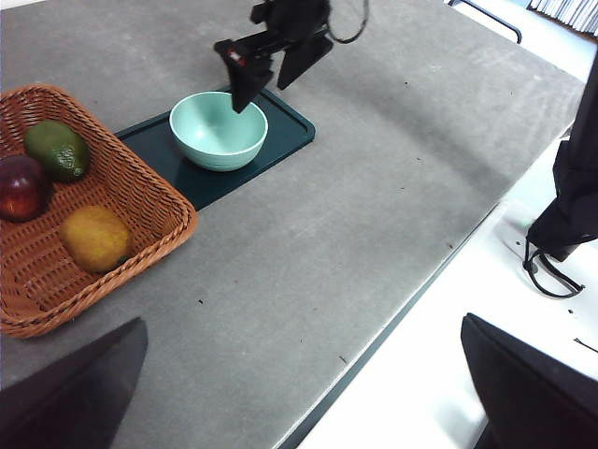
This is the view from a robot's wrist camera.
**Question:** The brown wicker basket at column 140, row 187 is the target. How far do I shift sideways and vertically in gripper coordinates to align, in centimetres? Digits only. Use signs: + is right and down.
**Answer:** (-18.0, 5.2)

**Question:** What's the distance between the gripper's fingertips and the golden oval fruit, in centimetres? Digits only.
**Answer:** 34.6

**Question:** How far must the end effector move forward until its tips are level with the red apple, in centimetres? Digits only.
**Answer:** 30.1

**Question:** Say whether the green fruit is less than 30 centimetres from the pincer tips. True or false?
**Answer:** false

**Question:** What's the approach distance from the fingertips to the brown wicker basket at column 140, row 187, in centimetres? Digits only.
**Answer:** 34.0

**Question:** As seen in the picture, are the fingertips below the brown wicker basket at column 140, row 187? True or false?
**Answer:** true

